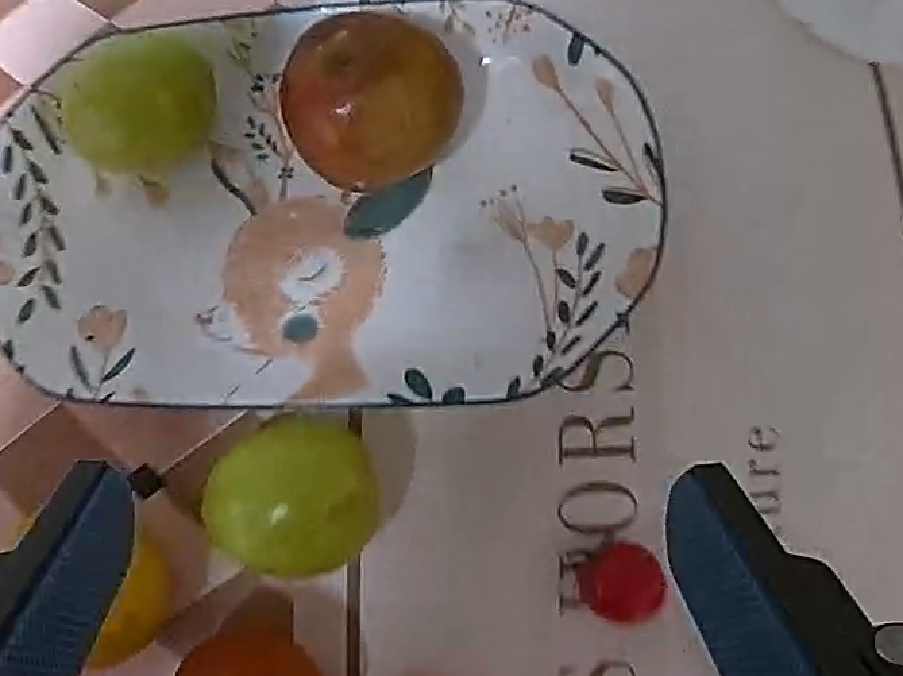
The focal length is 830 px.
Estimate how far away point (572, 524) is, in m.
0.282
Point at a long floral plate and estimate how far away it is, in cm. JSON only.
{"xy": [234, 282], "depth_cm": 31.8}
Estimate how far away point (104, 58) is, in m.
0.297
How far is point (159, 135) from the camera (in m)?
0.299
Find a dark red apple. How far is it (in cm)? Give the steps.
Position in the image: (369, 81)
Endpoints: (286, 127), (454, 64)
Size in pixels = √((454 - 286)² + (127 - 64)²) = 179 px
True size ≈ 6.2 cm
Depth = focal length × true size / size in pixels = 830 × 6.2 / 179 = 28.7 cm
